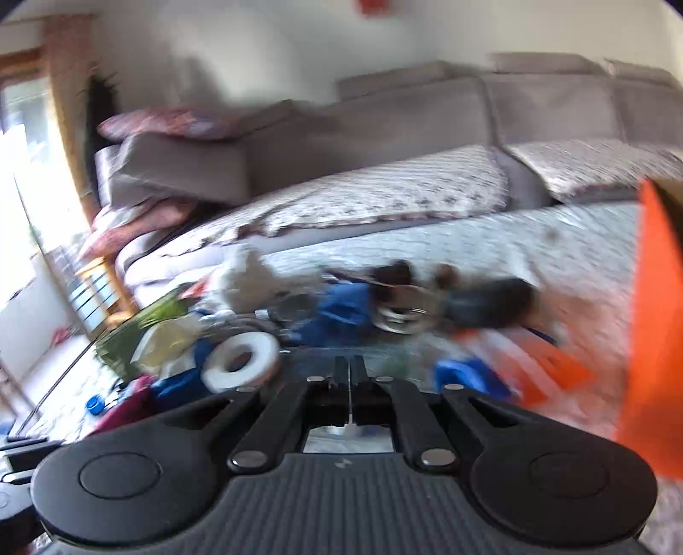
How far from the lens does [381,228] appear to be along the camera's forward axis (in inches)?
33.47

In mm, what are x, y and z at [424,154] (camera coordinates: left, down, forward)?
(-367, -639, 1361)

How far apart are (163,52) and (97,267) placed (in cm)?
139.2

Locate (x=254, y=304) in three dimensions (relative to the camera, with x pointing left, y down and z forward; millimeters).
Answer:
(83, 11, 281)

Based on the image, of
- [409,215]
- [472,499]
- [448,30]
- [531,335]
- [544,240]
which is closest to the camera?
[472,499]

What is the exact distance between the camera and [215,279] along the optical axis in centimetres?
29.6

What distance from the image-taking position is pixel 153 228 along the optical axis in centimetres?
121.7

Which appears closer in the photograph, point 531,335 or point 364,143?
point 531,335

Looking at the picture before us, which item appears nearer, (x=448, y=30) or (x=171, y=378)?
(x=171, y=378)

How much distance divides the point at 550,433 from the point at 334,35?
69.78 inches

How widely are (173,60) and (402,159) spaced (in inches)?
61.77

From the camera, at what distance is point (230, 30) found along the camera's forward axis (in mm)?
1254

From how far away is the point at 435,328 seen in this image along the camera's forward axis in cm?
24.7

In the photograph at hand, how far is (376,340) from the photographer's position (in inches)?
9.83

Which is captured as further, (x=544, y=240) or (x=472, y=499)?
(x=544, y=240)

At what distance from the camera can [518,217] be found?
395 mm

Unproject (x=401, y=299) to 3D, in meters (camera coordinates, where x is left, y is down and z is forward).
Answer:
(-0.045, 0.006, 0.257)

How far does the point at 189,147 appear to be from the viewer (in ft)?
4.131

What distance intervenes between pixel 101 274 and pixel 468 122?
2.201m

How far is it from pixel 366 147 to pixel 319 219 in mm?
738

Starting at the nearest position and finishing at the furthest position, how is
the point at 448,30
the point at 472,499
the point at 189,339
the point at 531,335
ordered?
the point at 472,499, the point at 531,335, the point at 189,339, the point at 448,30

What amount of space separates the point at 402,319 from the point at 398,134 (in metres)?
1.351

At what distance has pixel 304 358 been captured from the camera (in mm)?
240
